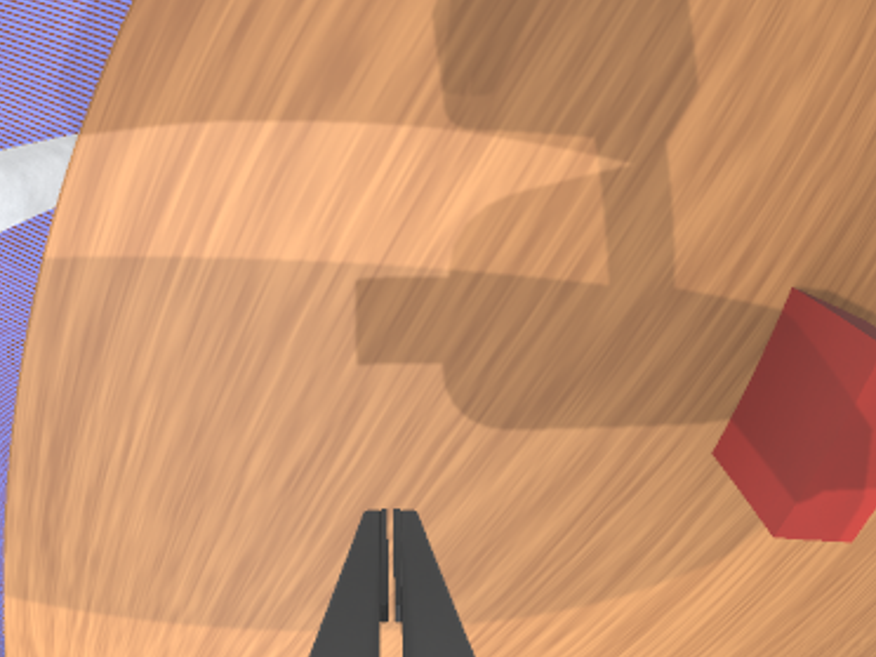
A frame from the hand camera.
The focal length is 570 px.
Prompt: which one closer to gripper, the surface at (674, 415) or the surface at (535, 304)?
A) the surface at (674, 415)
B) the surface at (535, 304)
Response: B

Prompt: How far forward, along the gripper's axis, is the block from the tips of the jaws?
A) 4.0 cm
B) 2.0 cm
Response: B

Prompt: Is the block left or right of the gripper, and by how much?
A) 11.2 cm right
B) 11.2 cm left
Response: A

